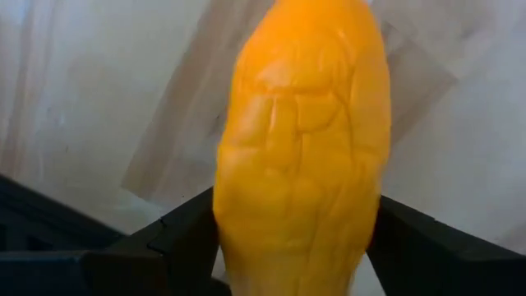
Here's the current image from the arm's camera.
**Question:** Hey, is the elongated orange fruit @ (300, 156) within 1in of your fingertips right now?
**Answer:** No.

